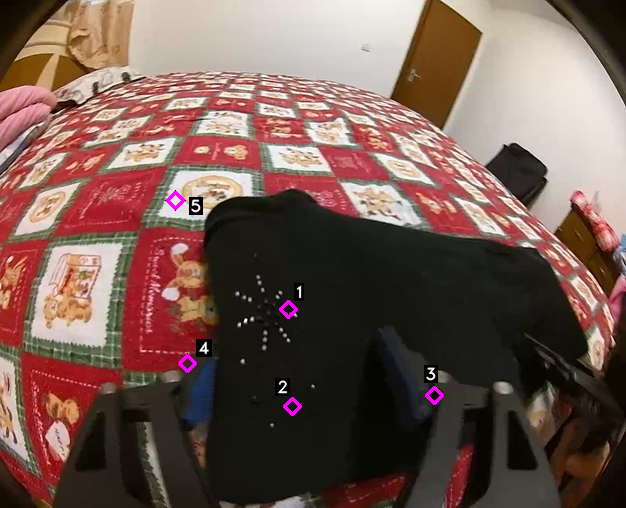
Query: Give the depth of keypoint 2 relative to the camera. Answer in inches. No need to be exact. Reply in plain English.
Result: Approximately 3 in.
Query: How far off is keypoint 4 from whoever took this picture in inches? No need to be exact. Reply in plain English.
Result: Close to 3 in.
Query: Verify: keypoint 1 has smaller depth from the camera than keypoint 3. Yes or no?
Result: no
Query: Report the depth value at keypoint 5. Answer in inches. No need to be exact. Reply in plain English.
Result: Approximately 7 in.
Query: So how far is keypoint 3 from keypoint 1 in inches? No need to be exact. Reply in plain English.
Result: Straight line: 3 in.
